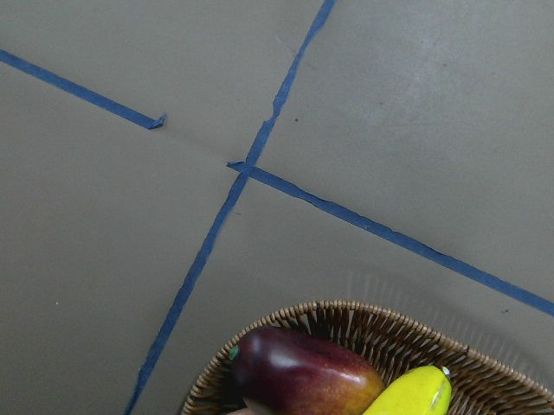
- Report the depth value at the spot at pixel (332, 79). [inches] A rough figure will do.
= 14
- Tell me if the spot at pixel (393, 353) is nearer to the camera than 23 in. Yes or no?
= yes
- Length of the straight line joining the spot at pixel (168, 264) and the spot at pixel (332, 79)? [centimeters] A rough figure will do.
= 21
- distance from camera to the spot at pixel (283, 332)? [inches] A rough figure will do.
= 11
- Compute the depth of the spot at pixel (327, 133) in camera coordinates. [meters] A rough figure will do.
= 0.35
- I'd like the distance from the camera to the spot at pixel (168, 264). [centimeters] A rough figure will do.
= 34
